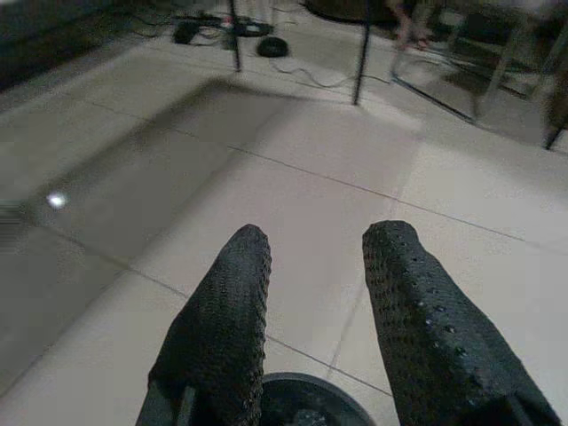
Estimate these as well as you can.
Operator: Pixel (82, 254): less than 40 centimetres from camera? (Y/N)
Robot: N.
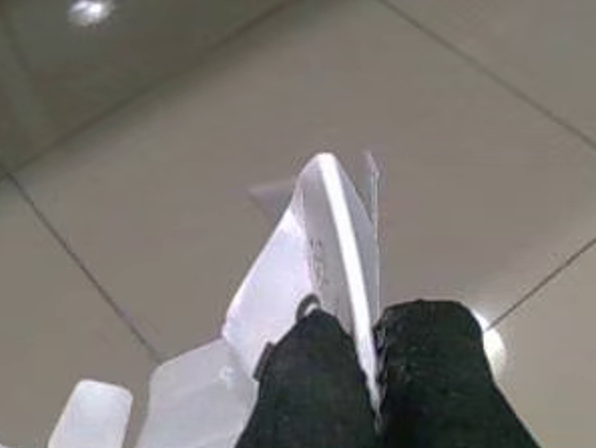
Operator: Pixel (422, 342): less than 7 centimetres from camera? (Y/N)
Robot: N.
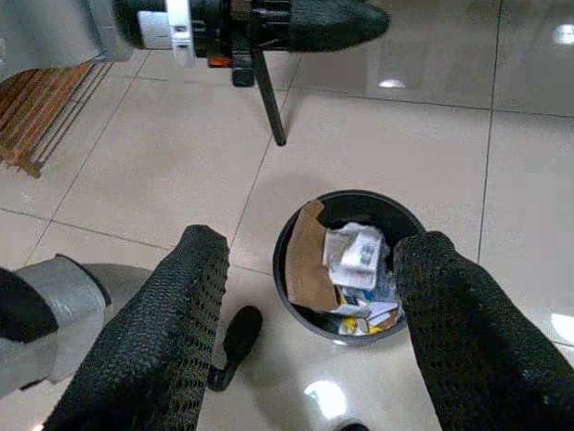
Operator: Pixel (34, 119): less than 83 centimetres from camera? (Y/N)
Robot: N.
